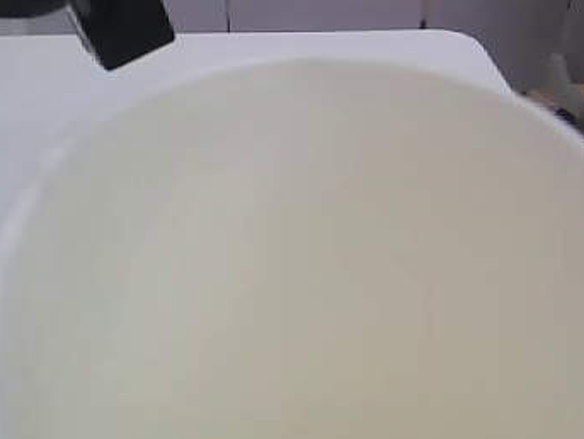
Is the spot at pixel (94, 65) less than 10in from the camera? No
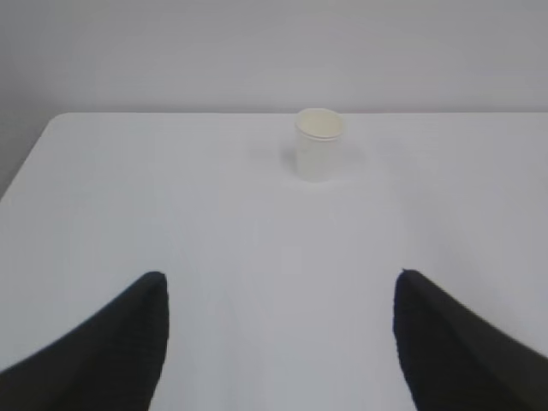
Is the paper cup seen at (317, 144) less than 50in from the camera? Yes
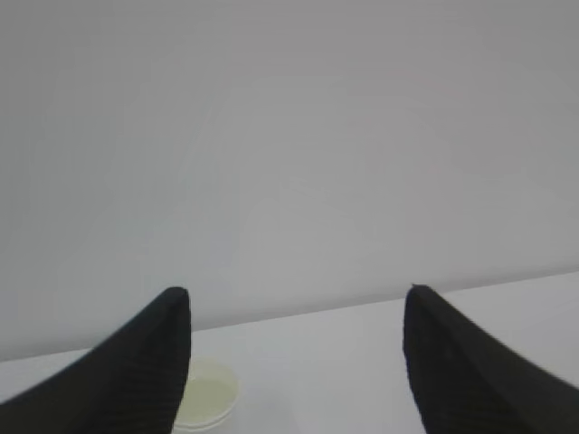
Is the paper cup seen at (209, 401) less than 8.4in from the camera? No
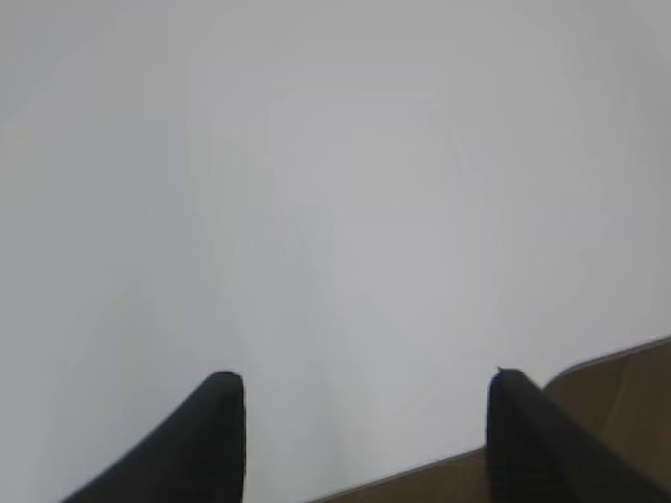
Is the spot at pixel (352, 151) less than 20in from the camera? Yes
